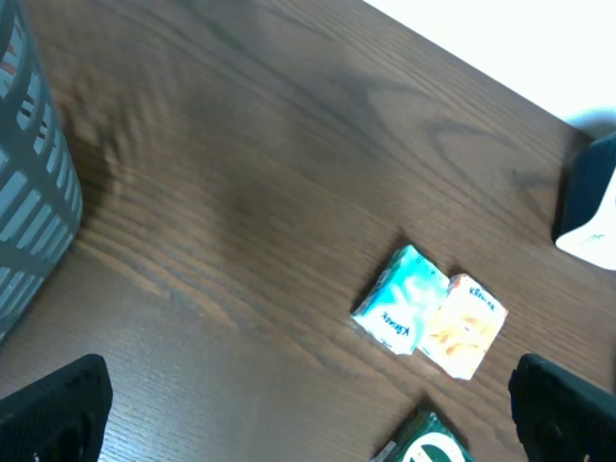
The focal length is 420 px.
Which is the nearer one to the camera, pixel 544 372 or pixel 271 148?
pixel 544 372

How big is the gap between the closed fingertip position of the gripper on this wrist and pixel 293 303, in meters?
0.247

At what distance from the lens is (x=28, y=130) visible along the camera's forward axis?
0.659ft

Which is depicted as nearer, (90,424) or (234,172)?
(90,424)

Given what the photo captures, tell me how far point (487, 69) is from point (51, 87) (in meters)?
0.424

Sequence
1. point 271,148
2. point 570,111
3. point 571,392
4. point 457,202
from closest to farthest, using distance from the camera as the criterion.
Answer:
point 571,392, point 271,148, point 457,202, point 570,111

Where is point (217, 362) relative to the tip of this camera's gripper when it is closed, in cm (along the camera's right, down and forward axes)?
(-6.7, 6.6, 22.0)

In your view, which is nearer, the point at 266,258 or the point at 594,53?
the point at 266,258

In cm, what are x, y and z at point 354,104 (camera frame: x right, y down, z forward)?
(4.5, -12.2, 40.1)

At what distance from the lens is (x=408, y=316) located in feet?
1.083

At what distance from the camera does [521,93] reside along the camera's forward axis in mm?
461

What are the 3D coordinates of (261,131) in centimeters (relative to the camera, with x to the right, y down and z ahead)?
(-4.1, -8.8, 37.0)

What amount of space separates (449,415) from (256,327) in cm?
18.2

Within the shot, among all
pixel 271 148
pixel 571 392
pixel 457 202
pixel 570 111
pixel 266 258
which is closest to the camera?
pixel 571 392

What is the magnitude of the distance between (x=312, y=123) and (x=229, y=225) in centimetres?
12.4

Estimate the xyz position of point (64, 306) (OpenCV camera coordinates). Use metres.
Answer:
(-0.175, 0.054, 0.297)

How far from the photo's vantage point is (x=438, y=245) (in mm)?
389

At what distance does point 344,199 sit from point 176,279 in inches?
6.25

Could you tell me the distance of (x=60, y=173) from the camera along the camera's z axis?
0.830 ft

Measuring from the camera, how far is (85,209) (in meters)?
0.316

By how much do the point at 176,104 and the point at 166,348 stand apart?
0.660 ft

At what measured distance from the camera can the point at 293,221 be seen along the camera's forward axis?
35.7 centimetres

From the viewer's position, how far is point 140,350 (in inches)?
11.93

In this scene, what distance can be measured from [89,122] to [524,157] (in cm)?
42.0

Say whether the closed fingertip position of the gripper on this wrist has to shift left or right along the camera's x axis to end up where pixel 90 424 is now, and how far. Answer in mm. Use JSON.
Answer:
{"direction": "left", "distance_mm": 46}

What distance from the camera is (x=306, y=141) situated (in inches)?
14.92

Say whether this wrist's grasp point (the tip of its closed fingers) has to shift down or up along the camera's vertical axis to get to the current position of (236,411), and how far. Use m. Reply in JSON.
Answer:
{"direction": "down", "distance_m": 0.101}
